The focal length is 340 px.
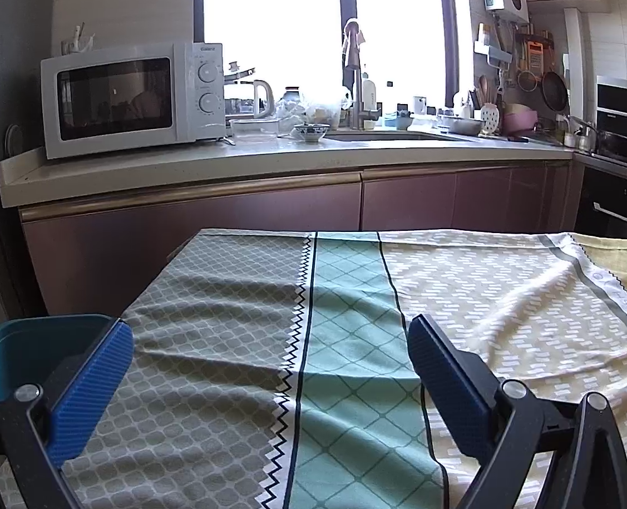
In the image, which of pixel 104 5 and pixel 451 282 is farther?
pixel 104 5

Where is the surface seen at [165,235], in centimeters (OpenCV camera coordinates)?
(-27.6, -3.3, 60.3)

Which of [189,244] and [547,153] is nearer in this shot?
[189,244]

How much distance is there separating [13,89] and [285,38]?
3.457 feet

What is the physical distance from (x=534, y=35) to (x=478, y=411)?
8.159ft

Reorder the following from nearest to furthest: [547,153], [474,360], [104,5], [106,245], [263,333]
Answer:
1. [474,360]
2. [263,333]
3. [106,245]
4. [104,5]
5. [547,153]

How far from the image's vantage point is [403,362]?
248mm

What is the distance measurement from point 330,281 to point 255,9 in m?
1.252

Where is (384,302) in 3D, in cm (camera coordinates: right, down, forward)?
(6.8, 4.6, 32.2)

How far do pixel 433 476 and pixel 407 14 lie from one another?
189.4 cm

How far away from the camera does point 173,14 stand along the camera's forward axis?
0.868 metres

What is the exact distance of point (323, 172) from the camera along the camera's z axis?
71.6cm

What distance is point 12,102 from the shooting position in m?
0.469

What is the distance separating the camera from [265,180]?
65.7 centimetres

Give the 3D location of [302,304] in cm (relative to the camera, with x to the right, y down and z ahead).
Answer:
(-1.0, 4.6, 31.9)

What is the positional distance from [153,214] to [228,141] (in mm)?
317

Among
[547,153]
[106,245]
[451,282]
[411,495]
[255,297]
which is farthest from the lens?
[547,153]

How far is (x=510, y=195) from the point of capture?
1097 mm

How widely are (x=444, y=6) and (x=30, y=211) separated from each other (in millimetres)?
2117

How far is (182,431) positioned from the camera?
177mm

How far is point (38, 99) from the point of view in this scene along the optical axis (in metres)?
0.629

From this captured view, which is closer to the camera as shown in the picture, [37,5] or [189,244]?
[189,244]

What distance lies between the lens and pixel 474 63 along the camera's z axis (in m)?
1.530
